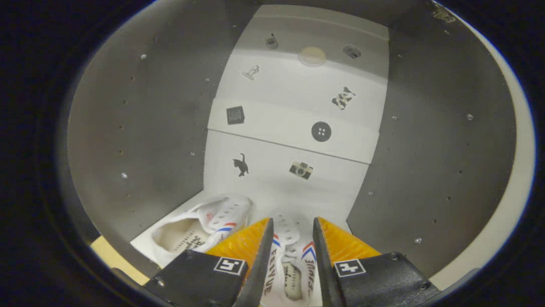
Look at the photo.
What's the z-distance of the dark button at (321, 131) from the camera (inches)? 11.5
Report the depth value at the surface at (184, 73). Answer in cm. 19.3
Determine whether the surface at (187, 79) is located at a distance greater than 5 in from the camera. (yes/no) yes
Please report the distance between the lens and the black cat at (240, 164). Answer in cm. 32.7
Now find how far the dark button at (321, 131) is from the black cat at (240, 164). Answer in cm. 17.4
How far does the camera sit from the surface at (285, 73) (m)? 0.285
